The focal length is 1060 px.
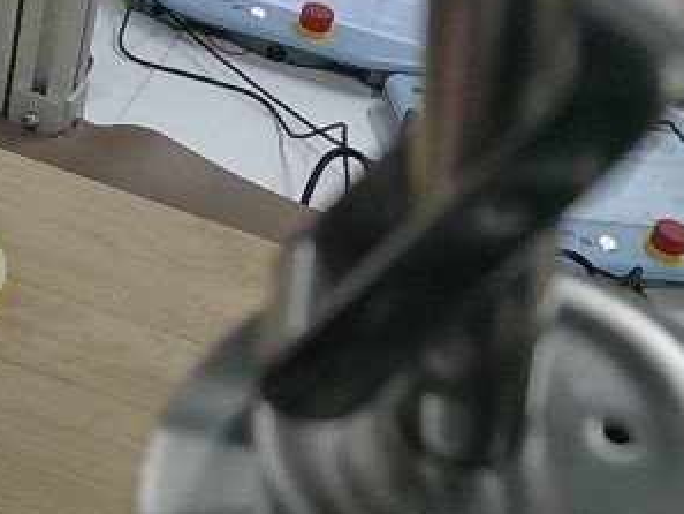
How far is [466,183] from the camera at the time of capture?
0.119 metres

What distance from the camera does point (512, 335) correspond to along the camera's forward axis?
5.12 inches

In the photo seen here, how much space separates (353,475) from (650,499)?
39mm

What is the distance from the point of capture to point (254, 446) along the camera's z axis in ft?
0.494

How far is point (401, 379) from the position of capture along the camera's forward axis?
5.39 inches

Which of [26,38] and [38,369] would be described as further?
[26,38]

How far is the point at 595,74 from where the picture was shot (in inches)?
4.26

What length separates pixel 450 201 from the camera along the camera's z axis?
0.120 metres

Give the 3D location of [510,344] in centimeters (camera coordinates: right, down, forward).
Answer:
(2.0, 1.1, 13.1)

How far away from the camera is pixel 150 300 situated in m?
0.480

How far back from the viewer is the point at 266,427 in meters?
0.147

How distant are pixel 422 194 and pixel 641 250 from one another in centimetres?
69.8

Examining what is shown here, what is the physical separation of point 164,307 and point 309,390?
0.352 meters

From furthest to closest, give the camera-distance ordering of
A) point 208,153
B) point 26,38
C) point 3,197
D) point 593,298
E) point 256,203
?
point 208,153 → point 256,203 → point 26,38 → point 3,197 → point 593,298

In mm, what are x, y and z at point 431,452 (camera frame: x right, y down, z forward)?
(12, 26, 141)

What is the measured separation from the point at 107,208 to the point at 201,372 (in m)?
0.369

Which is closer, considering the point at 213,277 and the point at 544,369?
the point at 544,369

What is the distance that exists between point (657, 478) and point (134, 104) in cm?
70.8

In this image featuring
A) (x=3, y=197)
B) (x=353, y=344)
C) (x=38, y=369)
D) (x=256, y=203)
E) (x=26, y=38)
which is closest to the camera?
(x=353, y=344)

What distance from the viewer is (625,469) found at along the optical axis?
0.145 metres

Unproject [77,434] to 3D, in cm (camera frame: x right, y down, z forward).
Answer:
(-10.2, 6.8, 41.4)

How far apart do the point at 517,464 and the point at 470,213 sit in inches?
1.62

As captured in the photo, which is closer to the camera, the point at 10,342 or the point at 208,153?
the point at 10,342
